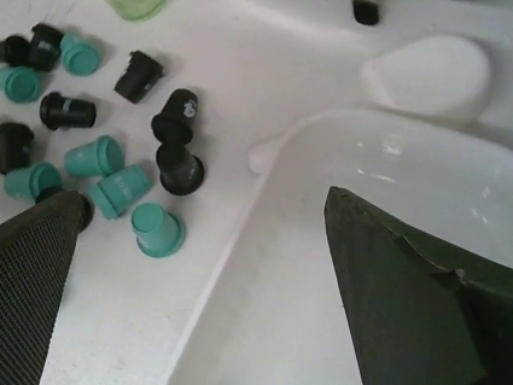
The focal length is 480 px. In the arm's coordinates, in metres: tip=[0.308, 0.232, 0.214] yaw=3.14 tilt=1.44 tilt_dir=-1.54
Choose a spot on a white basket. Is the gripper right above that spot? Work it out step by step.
White basket: pixel (450, 192)
Spot straight below the gripper: (281, 329)
Gap right in the image ~ 0.125 m
Gap up in the image ~ 0.083 m
Image right, in the arm's axes = (cos(yaw), sin(yaw)) = (cos(3.14), sin(3.14)) = (-1.000, 0.002)
Image up, in the arm's axes = (-sin(yaw), cos(yaw)) = (-0.002, -1.000)
Move = gap right * image right + gap up * image up = 0.125 * (-1.000, 0.002) + 0.083 * (-0.002, -1.000) = (-0.125, -0.083) m
New position = tip + move = (0.308, 0.232) + (-0.125, -0.083) = (0.183, 0.149) m
Length of the move = sqrt((-0.125)**2 + (-0.083)**2) = 0.150 m
Lined up (within 0.02 m)? 0.150 >= 0.02, so no
